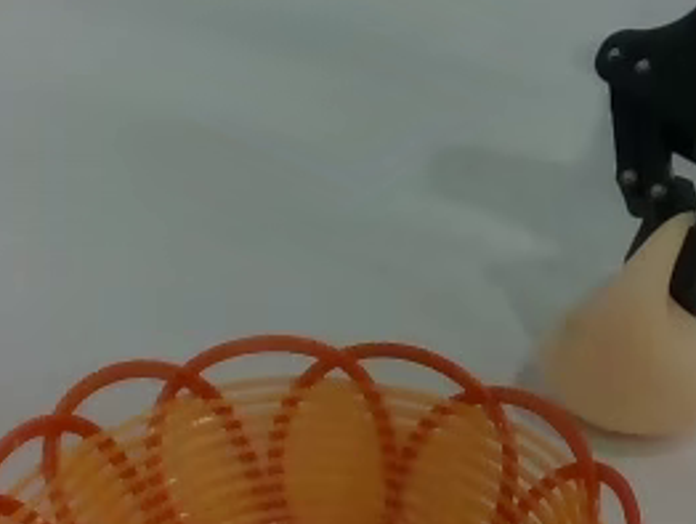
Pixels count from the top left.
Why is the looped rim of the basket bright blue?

The looped rim is not blue; it is reddish-orange.

What's nearer the camera in this picture, point x=99, y=227 or point x=559, y=70? Return JSON.

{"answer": "point x=99, y=227"}

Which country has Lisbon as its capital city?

Lisbon is the capital city of Portugal.

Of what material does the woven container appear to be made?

Apparently plastic

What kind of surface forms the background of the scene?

A plain, pale grey surface

What distance separates point x=537, y=27 from the camera, in inches? Return JSON.

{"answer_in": 29.5}

Which has the lower depth value, the spot near x=633, y=365 or point x=328, y=458? Return JSON.

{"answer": "point x=328, y=458"}

